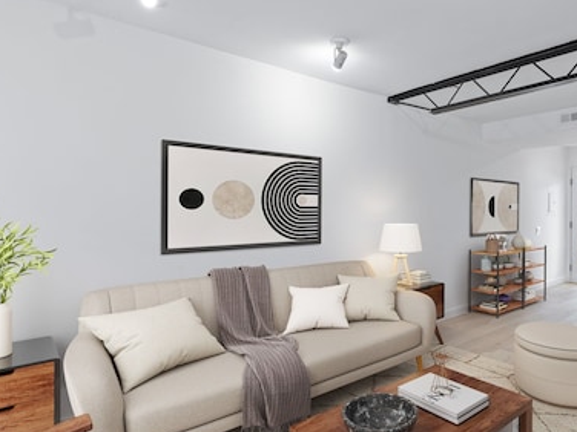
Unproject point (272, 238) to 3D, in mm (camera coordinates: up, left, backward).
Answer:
(-191, 112, -3629)

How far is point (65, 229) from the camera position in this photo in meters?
2.86

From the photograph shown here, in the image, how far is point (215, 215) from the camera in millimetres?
3373

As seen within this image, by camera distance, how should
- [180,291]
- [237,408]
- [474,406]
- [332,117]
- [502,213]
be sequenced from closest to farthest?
1. [474,406]
2. [237,408]
3. [180,291]
4. [332,117]
5. [502,213]

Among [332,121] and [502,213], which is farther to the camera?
[502,213]

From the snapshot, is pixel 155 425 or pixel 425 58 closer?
pixel 155 425

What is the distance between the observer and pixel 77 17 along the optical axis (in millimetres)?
2885

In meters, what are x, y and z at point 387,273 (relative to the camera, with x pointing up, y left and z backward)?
(-0.63, -1.10, -4.40)

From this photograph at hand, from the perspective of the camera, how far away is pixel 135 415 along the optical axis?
209 cm

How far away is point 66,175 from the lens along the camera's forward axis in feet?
9.43

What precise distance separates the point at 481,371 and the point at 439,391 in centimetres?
152

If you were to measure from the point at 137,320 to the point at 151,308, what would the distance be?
0.15 meters

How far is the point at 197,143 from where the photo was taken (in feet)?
10.8

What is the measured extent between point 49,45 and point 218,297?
193 centimetres

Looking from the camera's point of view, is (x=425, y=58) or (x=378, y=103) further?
(x=378, y=103)

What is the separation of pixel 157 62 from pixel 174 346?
6.54 feet

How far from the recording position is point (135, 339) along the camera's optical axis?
8.00 ft

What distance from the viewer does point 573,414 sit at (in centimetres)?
250

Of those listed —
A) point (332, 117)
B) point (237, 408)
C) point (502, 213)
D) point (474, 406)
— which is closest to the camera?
point (474, 406)

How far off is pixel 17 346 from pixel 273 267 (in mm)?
1770

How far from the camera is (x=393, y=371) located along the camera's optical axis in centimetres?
342

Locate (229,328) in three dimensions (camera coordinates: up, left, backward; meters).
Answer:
(-0.79, 0.39, -2.99)

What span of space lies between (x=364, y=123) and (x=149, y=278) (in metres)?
2.54
